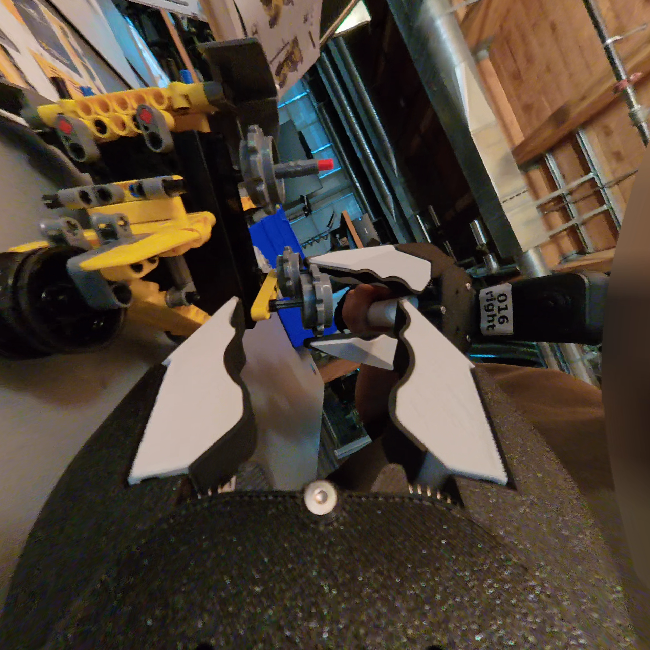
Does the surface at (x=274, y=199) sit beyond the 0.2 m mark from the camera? No
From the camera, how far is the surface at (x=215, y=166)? 0.13 m
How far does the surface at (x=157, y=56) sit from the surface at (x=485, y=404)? 2.84 m
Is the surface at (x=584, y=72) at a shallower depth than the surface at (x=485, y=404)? No
